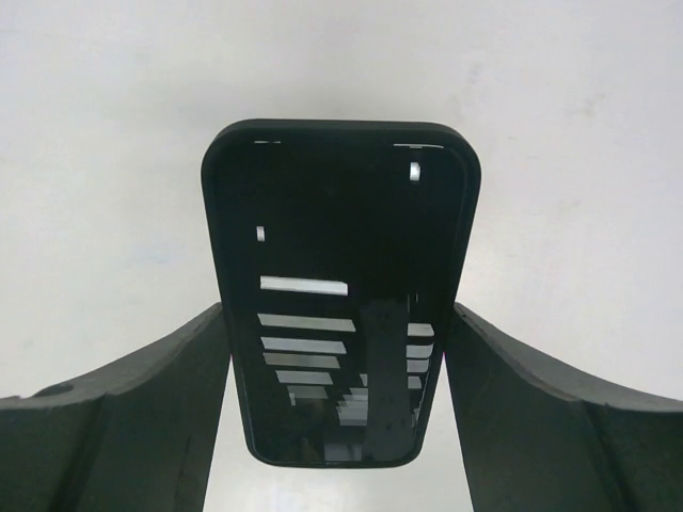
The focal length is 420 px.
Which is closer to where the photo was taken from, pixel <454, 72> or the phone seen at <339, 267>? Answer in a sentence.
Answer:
The phone seen at <339, 267> is the nearer one.
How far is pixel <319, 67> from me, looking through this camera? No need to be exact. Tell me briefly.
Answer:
About 287 millimetres.
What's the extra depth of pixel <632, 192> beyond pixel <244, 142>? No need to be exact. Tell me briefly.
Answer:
196 millimetres, approximately.
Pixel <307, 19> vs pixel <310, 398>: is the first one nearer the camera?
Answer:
No.
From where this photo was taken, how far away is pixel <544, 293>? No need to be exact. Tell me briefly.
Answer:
Maybe 314 millimetres.
